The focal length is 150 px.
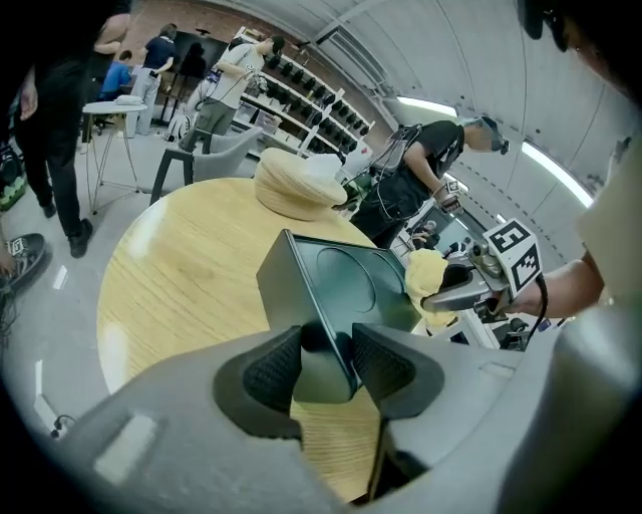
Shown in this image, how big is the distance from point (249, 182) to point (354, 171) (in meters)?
3.940

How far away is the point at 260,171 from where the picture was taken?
247 mm

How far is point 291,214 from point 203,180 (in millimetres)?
544

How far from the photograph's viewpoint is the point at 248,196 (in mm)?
274

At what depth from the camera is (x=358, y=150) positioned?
10.319 feet

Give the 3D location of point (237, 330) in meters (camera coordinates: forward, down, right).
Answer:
(0.120, 0.072, -0.081)

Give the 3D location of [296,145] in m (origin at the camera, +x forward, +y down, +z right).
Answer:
(2.622, -2.168, -0.562)

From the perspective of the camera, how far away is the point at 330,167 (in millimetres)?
293

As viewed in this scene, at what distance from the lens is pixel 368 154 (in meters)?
3.357

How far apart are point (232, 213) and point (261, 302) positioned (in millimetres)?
155

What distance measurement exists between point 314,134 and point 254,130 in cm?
261.2

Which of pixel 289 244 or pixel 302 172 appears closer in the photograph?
pixel 289 244

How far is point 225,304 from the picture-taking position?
12.9cm

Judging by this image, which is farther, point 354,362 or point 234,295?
point 234,295

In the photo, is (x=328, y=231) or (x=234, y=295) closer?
(x=234, y=295)

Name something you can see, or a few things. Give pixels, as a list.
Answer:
- embossed ring (345, 279)

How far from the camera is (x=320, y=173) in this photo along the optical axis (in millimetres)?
294

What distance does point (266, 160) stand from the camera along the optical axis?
0.765 feet
